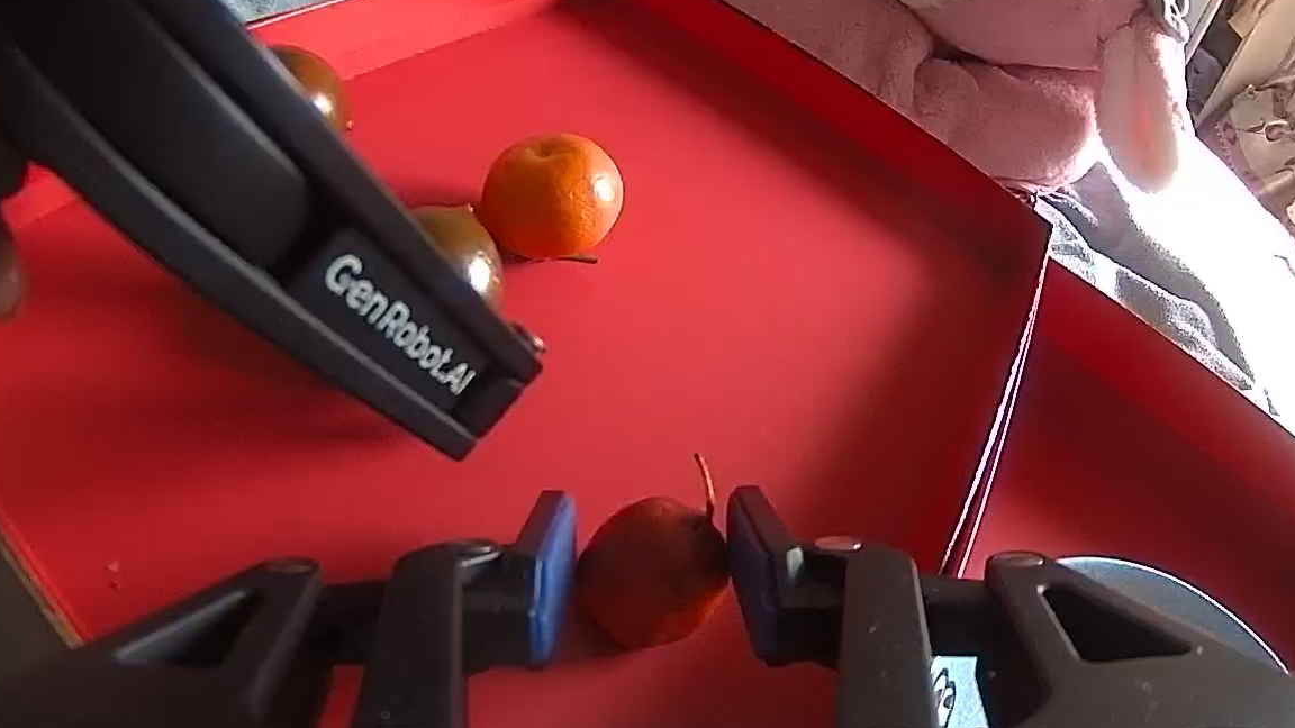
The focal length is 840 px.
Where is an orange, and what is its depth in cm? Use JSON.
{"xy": [549, 202], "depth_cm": 22.3}
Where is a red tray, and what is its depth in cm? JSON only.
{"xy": [811, 299], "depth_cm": 27.1}
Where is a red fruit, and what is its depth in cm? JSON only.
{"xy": [654, 567], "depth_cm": 13.5}
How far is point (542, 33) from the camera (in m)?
0.33
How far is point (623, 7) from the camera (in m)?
0.36
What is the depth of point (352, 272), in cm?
8.1
